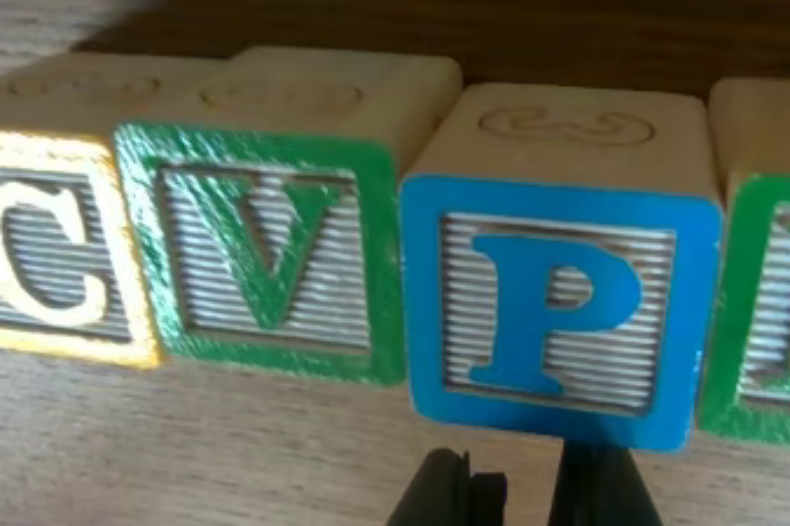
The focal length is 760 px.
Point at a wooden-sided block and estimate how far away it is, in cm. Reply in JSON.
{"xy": [267, 155], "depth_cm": 7.4}
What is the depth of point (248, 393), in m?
0.13
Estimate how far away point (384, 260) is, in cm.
7.7
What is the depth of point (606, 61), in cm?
9.4
